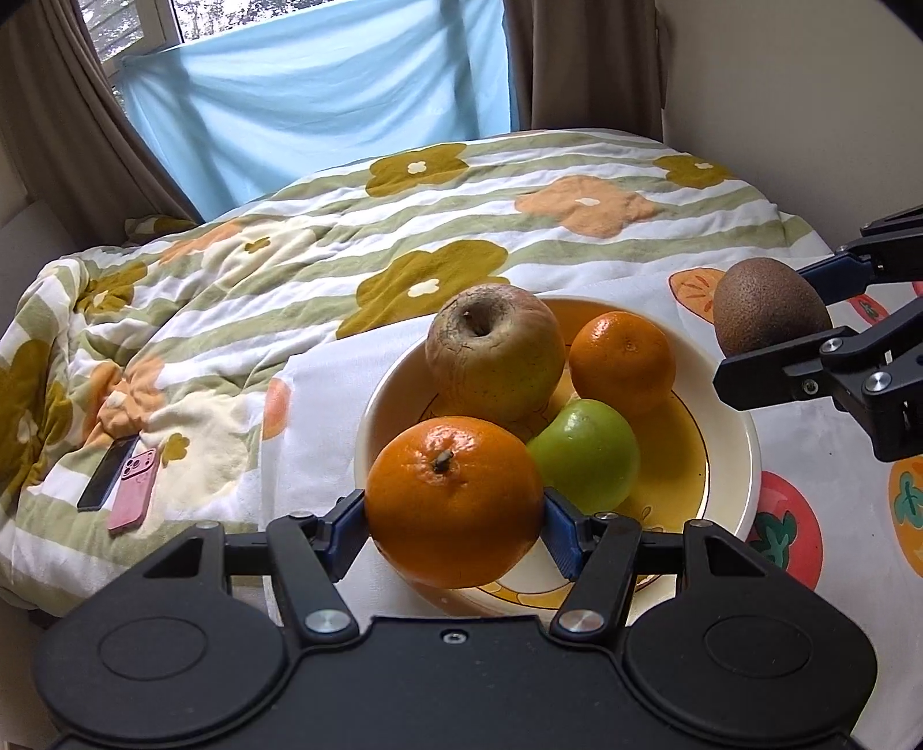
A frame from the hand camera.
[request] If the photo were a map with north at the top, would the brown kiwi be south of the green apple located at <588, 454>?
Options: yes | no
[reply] no
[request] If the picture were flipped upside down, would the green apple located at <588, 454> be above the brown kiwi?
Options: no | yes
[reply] yes
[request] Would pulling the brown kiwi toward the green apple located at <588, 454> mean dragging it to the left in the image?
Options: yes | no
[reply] yes
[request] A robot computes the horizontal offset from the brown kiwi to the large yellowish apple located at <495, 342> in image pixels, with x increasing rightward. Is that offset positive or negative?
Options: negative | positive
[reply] negative
